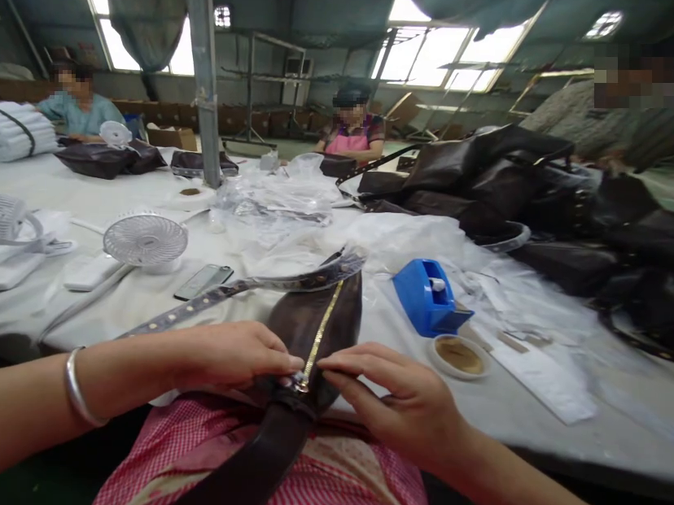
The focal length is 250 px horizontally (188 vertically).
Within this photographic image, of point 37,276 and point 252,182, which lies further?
point 252,182

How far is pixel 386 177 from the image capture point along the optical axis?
1245 millimetres

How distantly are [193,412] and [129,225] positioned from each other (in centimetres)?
49.9

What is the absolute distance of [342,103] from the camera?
168.6 centimetres

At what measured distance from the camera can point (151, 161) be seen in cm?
111.6

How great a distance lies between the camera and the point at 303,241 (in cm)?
78.3

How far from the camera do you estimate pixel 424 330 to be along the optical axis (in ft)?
1.886

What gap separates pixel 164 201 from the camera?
912 millimetres

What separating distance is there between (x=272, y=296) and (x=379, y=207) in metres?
0.682

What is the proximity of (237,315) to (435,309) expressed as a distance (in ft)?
1.350

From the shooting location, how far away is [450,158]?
3.631ft

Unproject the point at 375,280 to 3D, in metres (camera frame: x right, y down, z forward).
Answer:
(0.092, 0.096, 0.694)

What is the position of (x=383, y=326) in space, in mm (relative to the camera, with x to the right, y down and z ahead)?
(92, 207, 563)

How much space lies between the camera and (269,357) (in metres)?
0.196

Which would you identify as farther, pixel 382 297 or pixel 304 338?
pixel 382 297

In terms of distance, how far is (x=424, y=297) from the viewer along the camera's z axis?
617 mm

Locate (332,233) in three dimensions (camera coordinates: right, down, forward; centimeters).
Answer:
(-1.8, -7.4, 80.2)

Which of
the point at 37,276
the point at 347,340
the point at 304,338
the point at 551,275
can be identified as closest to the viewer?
the point at 304,338

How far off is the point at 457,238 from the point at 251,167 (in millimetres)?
1221

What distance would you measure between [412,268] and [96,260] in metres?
0.794

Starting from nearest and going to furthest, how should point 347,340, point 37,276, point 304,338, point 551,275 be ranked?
1. point 304,338
2. point 347,340
3. point 37,276
4. point 551,275

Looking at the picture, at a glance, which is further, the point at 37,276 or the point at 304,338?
the point at 37,276

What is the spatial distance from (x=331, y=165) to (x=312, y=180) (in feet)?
1.462
